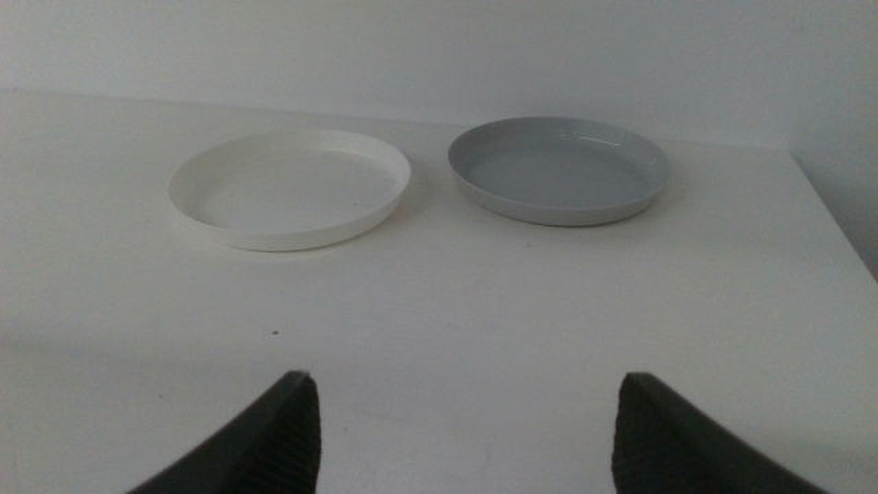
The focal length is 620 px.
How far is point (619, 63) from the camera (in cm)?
57.8
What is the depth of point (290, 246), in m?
0.428
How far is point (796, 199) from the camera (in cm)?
50.4
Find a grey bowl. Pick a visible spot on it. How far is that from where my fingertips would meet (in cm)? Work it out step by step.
Where the fingertips would meet: at (474, 412), depth: about 11.9 cm
Grey bowl: at (559, 172), depth: about 54.2 cm
Forward = object depth - fingertip depth = 54.2 - 11.9 = 42.3 cm
Right of the fingertips: about 9.8 cm
Down from the fingertips: about -9.7 cm
Distance = sqrt(forward^2 + right^2 + down^2) = sqrt(42.3^2 + 9.8^2 + (-9.7)^2) = 44.5 cm
